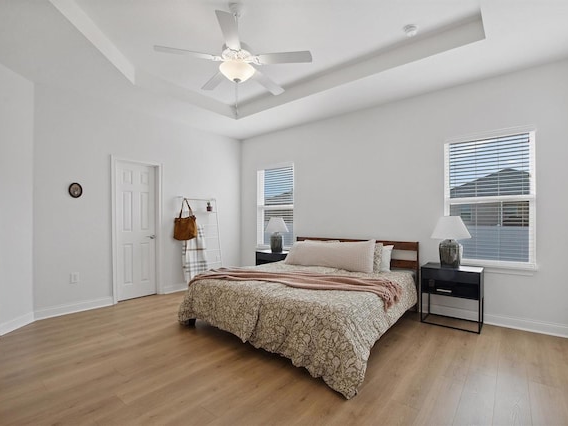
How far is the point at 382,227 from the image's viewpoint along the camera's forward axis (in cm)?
414

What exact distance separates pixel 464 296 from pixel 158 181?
4410 mm

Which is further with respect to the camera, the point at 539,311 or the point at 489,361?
the point at 539,311

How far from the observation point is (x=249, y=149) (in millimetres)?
5937

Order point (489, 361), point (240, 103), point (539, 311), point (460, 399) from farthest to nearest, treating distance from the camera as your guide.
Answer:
point (240, 103) → point (539, 311) → point (489, 361) → point (460, 399)

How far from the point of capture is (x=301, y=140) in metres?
5.11

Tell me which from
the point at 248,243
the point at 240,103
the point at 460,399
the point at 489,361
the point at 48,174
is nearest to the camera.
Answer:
the point at 460,399

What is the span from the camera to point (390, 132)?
13.4ft

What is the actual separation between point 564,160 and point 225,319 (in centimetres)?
366

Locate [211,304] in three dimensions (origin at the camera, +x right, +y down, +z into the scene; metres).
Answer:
(-0.73, 0.93, 3.14)

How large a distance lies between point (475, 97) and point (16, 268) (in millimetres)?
5439

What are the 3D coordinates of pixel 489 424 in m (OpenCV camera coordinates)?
(1.18, 1.22, 1.73)

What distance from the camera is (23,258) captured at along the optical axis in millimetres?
3509

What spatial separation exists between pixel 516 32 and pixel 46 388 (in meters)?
4.58

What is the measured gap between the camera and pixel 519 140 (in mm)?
3210

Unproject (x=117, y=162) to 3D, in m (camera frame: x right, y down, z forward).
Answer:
(-2.37, -0.72, 4.44)

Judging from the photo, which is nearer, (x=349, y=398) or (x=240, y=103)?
(x=349, y=398)

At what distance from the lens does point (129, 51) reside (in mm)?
3279

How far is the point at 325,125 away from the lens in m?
4.79

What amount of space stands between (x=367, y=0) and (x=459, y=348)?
3.09 metres

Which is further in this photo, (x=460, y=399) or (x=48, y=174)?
(x=48, y=174)

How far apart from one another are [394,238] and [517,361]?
1.85 metres

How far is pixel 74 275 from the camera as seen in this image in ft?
13.0
